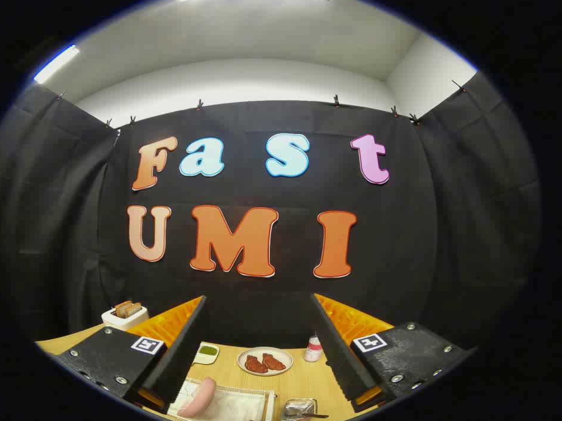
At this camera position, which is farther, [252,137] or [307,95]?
[307,95]

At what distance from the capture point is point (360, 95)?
915mm

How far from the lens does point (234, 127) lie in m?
0.807

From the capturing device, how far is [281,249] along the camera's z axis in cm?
70.8

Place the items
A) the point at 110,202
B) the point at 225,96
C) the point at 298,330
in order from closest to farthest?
the point at 298,330
the point at 110,202
the point at 225,96

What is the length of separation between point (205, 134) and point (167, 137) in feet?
0.758

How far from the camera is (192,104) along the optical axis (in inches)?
36.41

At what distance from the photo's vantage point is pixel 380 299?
2.174 ft

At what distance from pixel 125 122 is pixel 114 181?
0.602 m

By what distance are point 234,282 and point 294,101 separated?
994 mm

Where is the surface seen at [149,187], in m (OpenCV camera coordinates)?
(-0.626, -0.139, 0.779)

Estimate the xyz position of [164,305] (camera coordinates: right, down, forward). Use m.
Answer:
(-0.534, 0.509, 0.683)

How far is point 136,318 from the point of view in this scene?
0.435 m

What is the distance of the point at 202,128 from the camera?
817 mm

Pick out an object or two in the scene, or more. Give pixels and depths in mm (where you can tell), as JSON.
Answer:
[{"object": "small pink-and-white bottle", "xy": [313, 349], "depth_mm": 476}, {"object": "wooden table", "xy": [223, 370]}, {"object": "small shiny metal basket", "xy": [298, 408]}, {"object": "white toaster", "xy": [124, 316], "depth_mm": 404}, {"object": "round white plate", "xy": [264, 360], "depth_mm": 476}]

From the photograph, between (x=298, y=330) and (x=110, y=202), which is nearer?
(x=298, y=330)

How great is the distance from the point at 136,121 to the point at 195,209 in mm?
948

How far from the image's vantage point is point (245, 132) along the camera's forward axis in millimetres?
799
